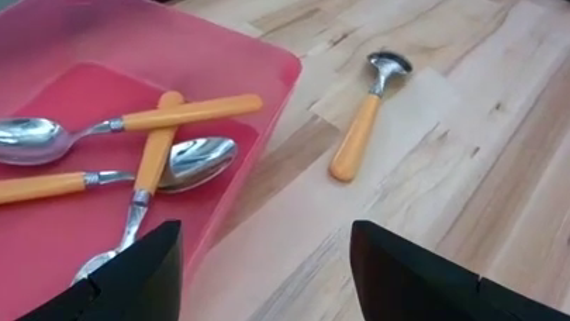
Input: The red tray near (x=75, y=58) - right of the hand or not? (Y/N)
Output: N
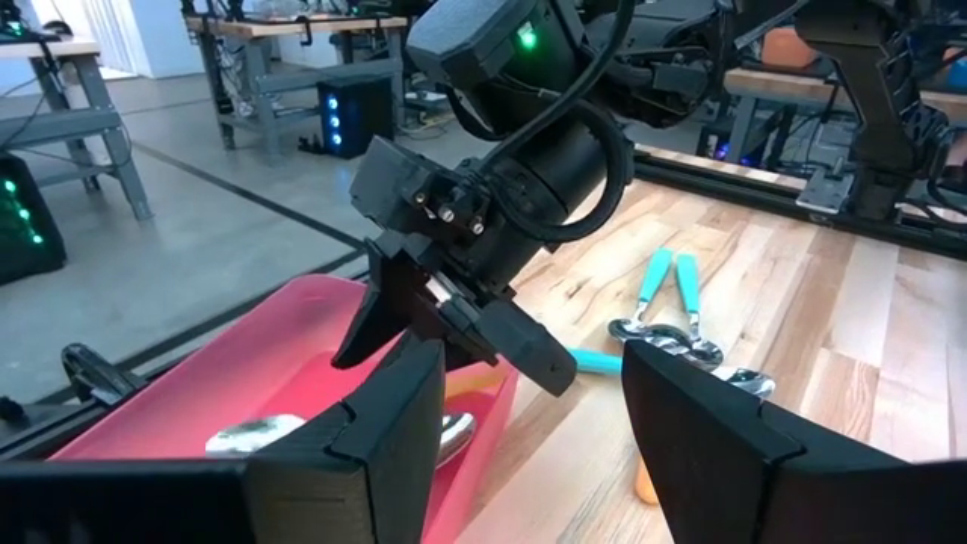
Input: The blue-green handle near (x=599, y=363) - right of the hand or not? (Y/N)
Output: Y
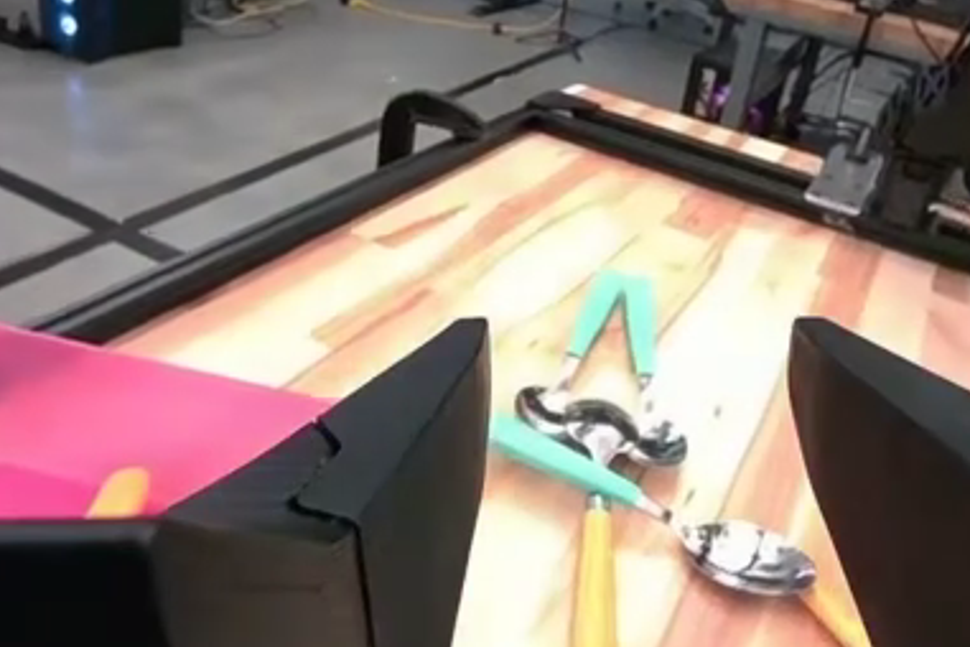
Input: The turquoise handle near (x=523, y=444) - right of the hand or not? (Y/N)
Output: N
